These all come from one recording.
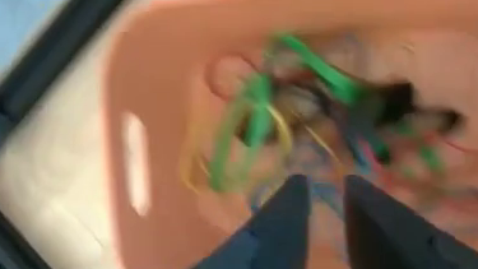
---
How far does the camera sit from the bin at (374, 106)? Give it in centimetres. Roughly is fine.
It's 21 centimetres away.
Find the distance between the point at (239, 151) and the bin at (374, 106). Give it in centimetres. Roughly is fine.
About 8 centimetres, straight-line.
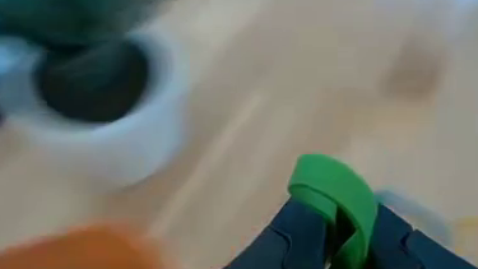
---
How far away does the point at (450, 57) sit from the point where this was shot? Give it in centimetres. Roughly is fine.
Approximately 39 centimetres.
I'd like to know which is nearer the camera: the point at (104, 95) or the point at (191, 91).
the point at (104, 95)
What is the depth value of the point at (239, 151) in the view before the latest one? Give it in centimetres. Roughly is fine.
Around 25 centimetres.
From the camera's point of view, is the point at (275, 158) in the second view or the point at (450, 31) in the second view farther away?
The more distant is the point at (450, 31) in the second view.
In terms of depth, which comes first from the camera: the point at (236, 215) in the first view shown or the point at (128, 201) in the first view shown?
The point at (128, 201) in the first view shown.
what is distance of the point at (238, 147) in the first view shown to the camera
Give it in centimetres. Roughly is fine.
The point at (238, 147) in the first view shown sits about 25 centimetres away.
